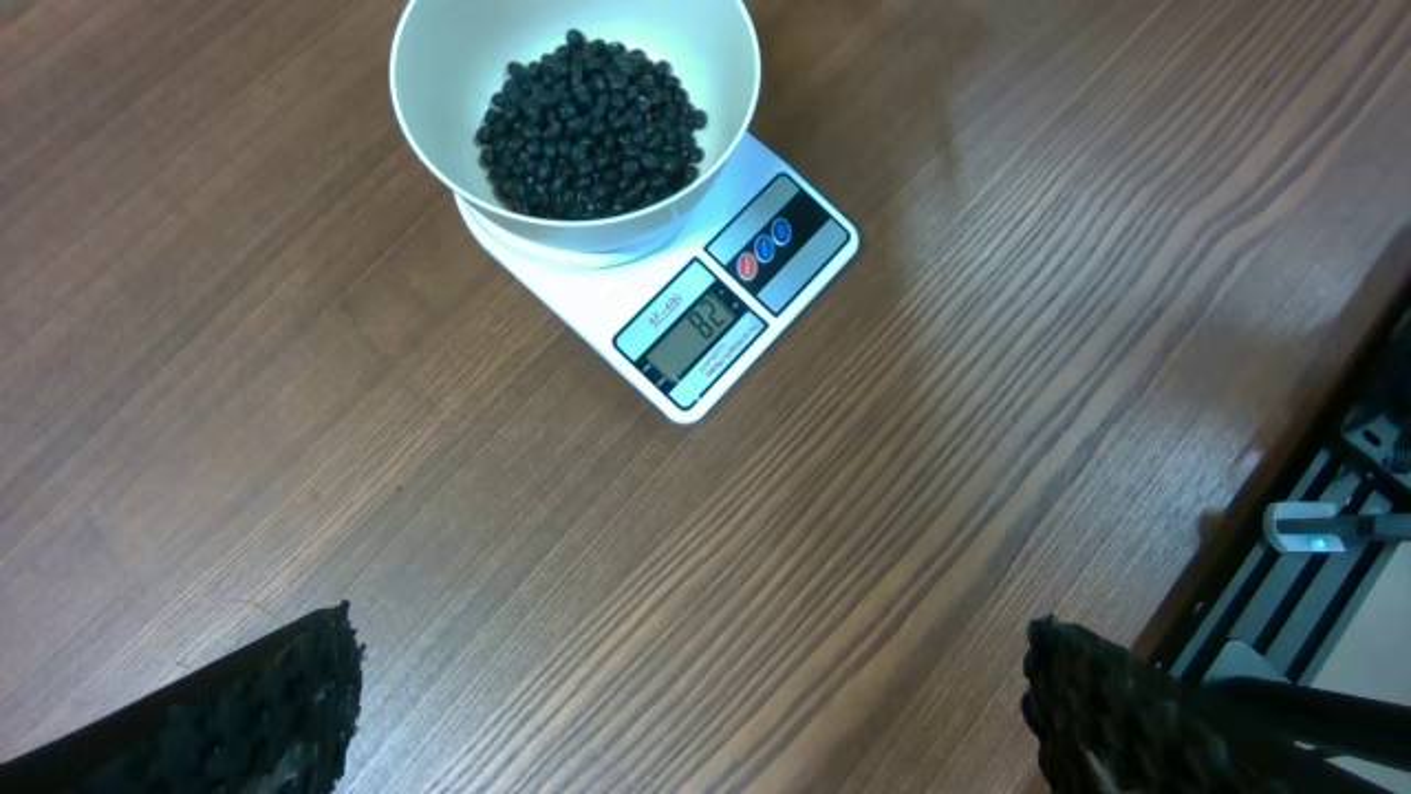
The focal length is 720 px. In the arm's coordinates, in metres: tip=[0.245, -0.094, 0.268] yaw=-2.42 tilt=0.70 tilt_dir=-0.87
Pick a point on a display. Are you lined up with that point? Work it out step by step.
Display: at (699, 331)
Spot straight below the gripper: (694, 595)
Offset right in the picture ≈ 0.000 m
Offset up in the picture ≈ 0.136 m
Picture right, in the arm's axes = (cos(yaw), sin(yaw)) = (cos(-2.42), sin(-2.42)) = (-0.751, -0.661)
Picture up, in the arm's axes = (-sin(yaw), cos(yaw)) = (0.661, -0.751)
Move = offset right × picture right + offset up × picture up = 0.000 × (-0.751, -0.661) + 0.136 × (0.661, -0.751) = (0.090, -0.102) m
Goal = tip + move = (0.245, -0.094) + (0.090, -0.102) = (0.335, -0.196) m
Distance to move = √(0.090² + (-0.102)²) = 0.136 m
Lined up (within 0.02 m)? 0.136 ≥ 0.02, so no
